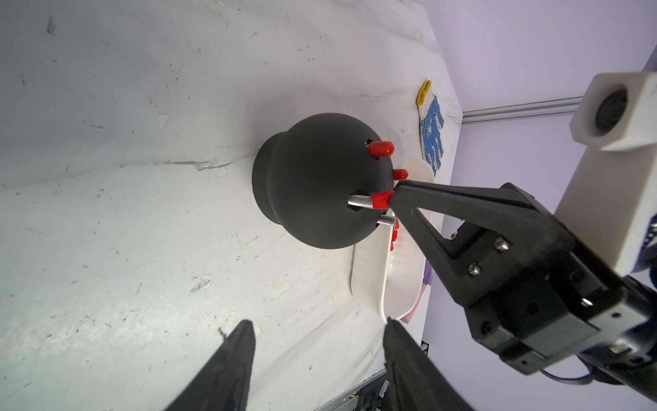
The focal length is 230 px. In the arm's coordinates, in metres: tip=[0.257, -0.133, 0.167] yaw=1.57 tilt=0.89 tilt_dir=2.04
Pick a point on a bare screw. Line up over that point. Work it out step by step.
Bare screw: pixel (500, 244)
Spot straight below the gripper: (192, 253)
Error right in the picture ≈ 0.094 m
Error up in the picture ≈ 0.024 m
Picture right, in the arm's axes = (cos(yaw), sin(yaw)) = (cos(1.57), sin(1.57)) = (0.001, 1.000)
Picture up, in the arm's axes = (-sin(yaw), cos(yaw)) = (-1.000, 0.001)
Move = error right × picture right + error up × picture up = 0.094 × (0.001, 1.000) + 0.024 × (-1.000, 0.001) = (-0.024, 0.094) m
Goal = tip + move = (0.257, -0.133) + (-0.024, 0.094) = (0.233, -0.039) m
Distance to move = √((-0.024)² + 0.094²) = 0.097 m
Lined up before the move (within 0.02 m)? 0.097 ≥ 0.02, so no
